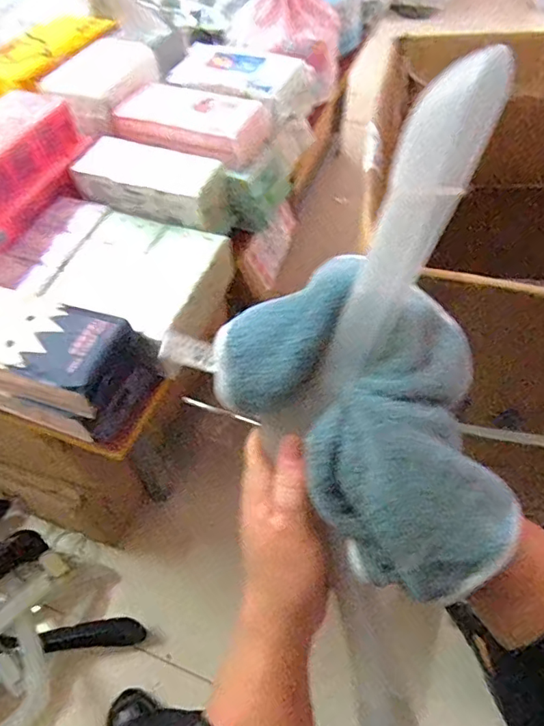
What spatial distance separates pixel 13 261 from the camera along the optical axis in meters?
0.559

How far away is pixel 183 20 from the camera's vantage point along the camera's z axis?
87.7cm

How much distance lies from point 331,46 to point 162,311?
58.0 centimetres

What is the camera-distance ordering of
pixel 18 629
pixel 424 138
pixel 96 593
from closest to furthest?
pixel 424 138, pixel 18 629, pixel 96 593

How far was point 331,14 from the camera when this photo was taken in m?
0.797

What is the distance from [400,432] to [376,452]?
0.052 feet

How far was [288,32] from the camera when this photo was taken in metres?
0.783

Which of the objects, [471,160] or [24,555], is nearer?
[471,160]

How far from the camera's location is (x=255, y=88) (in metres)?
0.638

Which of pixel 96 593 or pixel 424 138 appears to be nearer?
pixel 424 138

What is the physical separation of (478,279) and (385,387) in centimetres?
16.7

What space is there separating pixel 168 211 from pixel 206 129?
10.9cm

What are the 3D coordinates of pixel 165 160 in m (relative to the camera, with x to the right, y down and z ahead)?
(-0.126, -0.238, 0.601)

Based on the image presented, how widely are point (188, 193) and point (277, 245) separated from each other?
1.872ft

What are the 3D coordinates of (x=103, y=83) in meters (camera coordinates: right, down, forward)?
(-0.212, -0.352, 0.643)

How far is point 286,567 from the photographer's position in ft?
0.961

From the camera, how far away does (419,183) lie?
0.737 ft

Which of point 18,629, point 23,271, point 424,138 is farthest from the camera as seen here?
point 18,629

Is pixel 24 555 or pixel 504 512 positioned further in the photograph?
pixel 24 555

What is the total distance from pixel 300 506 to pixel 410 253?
0.505 ft

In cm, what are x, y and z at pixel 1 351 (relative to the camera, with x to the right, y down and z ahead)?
(-24.3, -1.0, 45.9)

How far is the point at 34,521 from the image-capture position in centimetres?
92.8

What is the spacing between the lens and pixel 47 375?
44.6 cm
